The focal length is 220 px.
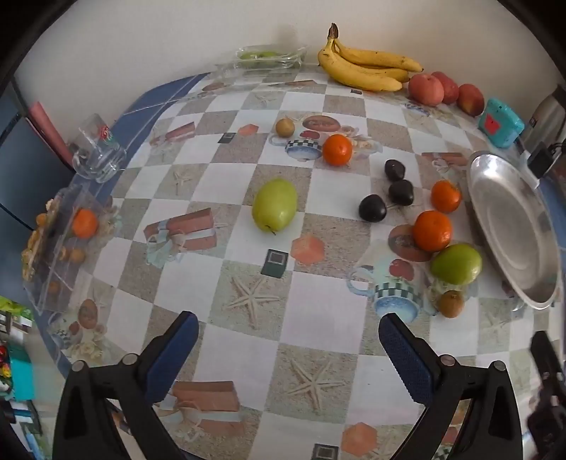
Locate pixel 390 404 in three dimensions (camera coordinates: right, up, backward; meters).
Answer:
(0.088, -0.132, -0.134)

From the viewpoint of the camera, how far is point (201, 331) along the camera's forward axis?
0.18 m

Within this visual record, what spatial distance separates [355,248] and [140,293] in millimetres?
228

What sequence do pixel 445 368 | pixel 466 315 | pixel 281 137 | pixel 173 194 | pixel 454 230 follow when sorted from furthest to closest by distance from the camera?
1. pixel 281 137
2. pixel 173 194
3. pixel 454 230
4. pixel 466 315
5. pixel 445 368

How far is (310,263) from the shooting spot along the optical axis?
19.2cm

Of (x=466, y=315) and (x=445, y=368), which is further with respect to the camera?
(x=466, y=315)

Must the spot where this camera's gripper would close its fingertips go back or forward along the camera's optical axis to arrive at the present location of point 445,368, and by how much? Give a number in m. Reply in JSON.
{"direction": "back", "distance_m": 0.076}

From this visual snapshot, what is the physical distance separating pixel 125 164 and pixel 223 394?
0.39 meters

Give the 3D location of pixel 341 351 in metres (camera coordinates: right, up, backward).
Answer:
(0.045, -0.084, -0.160)

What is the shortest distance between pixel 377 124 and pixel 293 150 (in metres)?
0.14

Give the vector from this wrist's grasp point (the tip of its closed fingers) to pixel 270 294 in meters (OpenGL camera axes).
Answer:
(-0.014, -0.004, -0.054)

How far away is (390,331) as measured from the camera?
0.290 feet

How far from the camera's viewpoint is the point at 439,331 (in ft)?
0.51

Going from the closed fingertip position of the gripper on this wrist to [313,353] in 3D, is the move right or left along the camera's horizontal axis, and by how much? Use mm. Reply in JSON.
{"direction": "right", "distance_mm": 22}

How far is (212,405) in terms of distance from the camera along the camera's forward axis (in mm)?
145

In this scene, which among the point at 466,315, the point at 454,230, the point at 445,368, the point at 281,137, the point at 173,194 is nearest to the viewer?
the point at 445,368

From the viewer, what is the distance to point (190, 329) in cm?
9.0

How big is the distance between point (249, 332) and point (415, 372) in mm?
138

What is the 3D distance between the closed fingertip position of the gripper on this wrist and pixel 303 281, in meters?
0.06

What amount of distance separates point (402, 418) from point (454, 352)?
0.258 feet

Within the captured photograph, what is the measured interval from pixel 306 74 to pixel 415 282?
0.45 metres

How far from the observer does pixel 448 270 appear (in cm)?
15.3

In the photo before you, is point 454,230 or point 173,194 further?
point 173,194

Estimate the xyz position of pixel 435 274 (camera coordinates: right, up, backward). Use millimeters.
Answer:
(139, -24, -167)

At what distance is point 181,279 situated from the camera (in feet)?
0.65

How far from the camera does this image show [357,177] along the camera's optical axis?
8.94 inches

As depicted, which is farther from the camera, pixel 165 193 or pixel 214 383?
pixel 165 193
